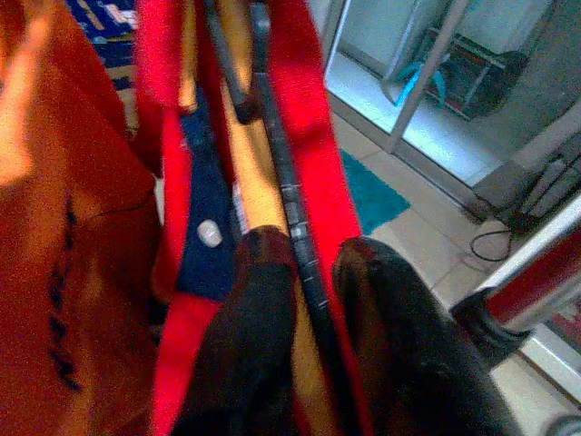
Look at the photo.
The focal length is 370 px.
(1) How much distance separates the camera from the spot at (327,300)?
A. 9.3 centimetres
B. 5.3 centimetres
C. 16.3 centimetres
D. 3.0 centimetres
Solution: A.
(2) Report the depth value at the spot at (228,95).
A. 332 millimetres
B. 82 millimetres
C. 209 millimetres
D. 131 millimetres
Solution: D.
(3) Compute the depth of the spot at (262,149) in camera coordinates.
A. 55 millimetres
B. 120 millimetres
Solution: B.
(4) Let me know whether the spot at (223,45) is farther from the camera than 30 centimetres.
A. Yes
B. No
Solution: B.
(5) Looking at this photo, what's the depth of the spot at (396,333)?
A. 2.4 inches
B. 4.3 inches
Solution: A.
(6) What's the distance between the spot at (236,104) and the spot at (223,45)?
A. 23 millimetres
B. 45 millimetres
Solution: A.
